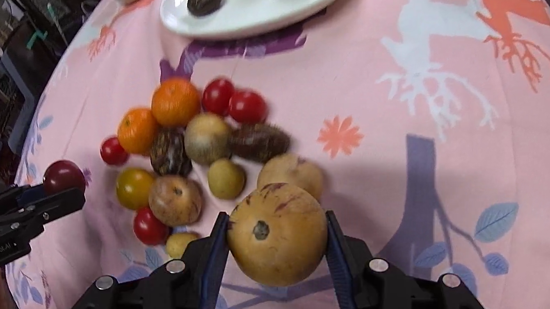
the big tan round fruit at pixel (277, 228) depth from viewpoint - 9.6 centimetres
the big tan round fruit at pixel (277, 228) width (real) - 4.3 centimetres
